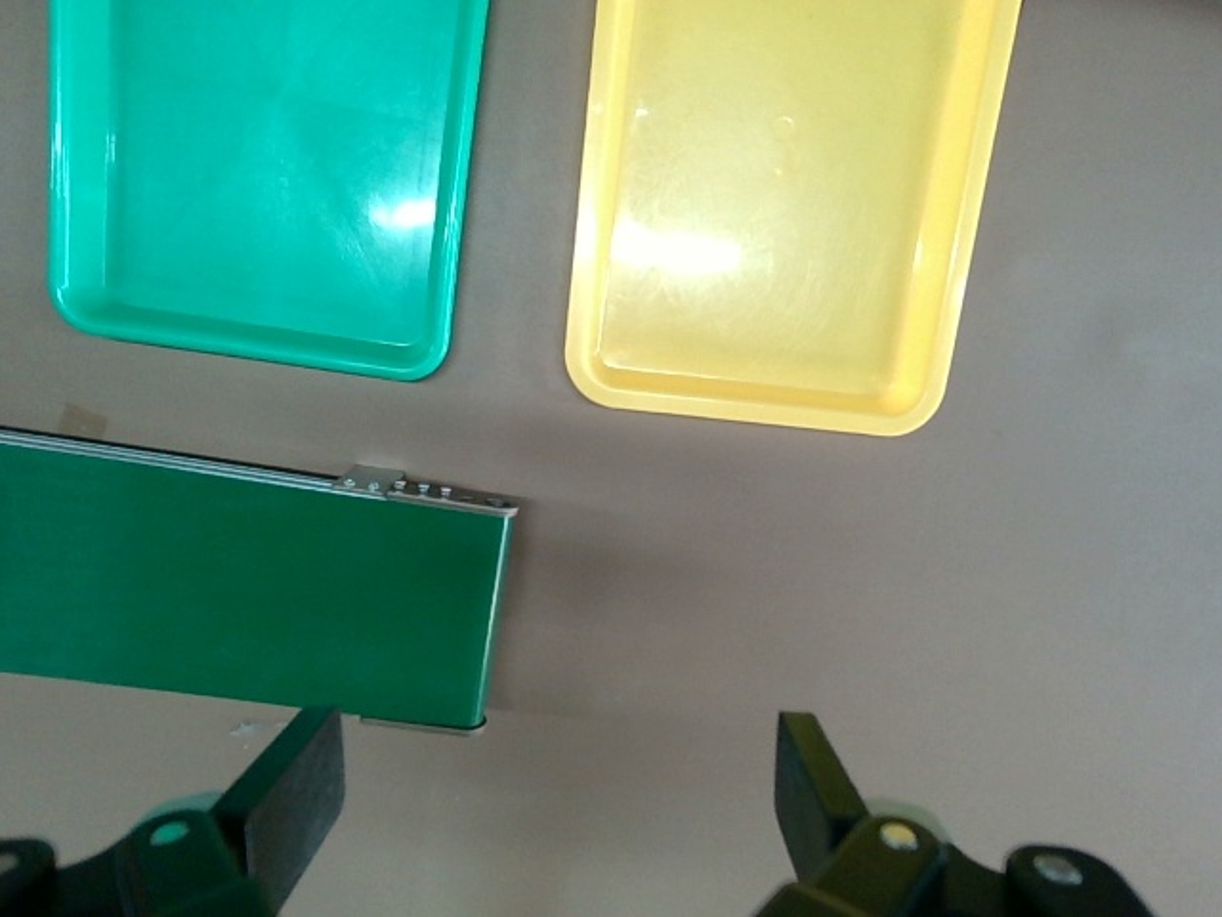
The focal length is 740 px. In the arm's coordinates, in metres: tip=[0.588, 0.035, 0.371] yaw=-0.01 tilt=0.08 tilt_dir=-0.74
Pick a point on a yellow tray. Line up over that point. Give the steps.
Yellow tray: pixel (787, 151)
Where the gripper would land: (566, 458)
Error right in the image: about 0.154 m
Error up in the image: about 0.209 m
Image right, in the arm's axes = (cos(yaw), sin(yaw)) = (cos(-0.01), sin(-0.01)) = (1.000, -0.010)
Image up, in the arm's axes = (-sin(yaw), cos(yaw)) = (0.010, 1.000)
Move = error right * image right + error up * image up = 0.154 * (1.000, -0.010) + 0.209 * (0.010, 1.000) = (0.156, 0.207) m
New position = tip + move = (0.588, 0.035) + (0.156, 0.207) = (0.744, 0.242) m
Distance to move = sqrt(0.156^2 + 0.207^2) = 0.259 m
Lined up to begin with (within 0.02 m)? 0.259 >= 0.02, so no
